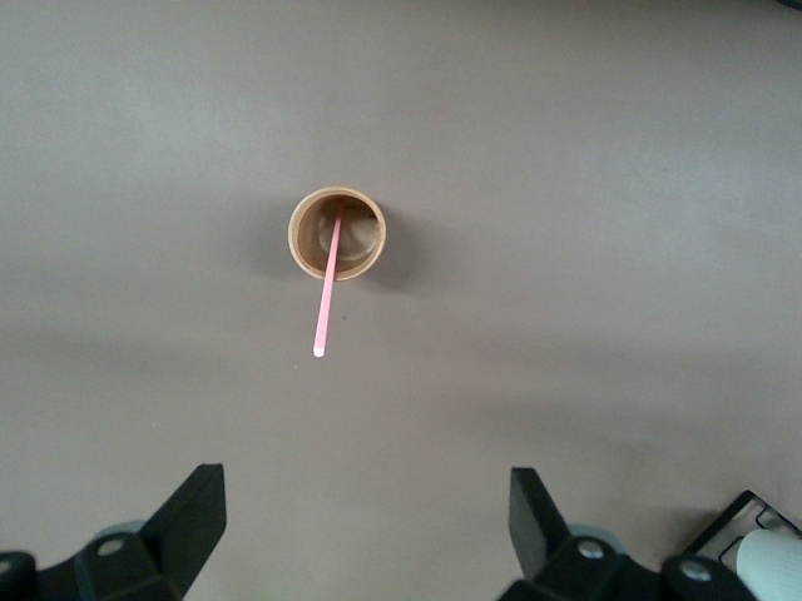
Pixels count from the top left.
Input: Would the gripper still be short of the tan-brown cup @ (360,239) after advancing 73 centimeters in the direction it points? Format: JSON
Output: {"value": false}
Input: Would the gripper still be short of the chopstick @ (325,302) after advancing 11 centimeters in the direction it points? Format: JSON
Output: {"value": true}
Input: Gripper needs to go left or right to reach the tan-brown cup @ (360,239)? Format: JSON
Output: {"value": "left"}
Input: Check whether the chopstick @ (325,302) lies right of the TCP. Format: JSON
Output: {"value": false}
